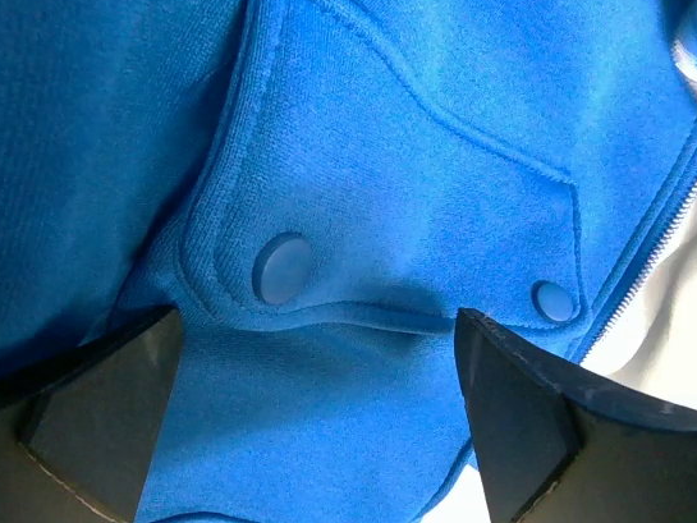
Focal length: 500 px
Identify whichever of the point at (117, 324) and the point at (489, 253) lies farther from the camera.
The point at (489, 253) is the farther one.

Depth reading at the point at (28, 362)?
Estimated at 3.9 inches.

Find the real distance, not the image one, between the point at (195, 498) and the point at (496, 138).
They're about 5.6 inches apart.

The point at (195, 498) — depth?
Approximately 5.9 inches.

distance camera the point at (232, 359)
It's 5.4 inches away.

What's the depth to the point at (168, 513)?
It's roughly 5.8 inches from the lens.

